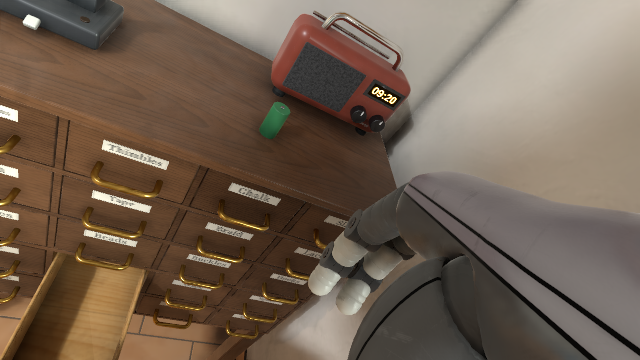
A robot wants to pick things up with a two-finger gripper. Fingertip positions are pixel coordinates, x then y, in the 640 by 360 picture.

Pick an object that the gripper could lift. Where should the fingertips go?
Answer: [[257, 114], [287, 133]]

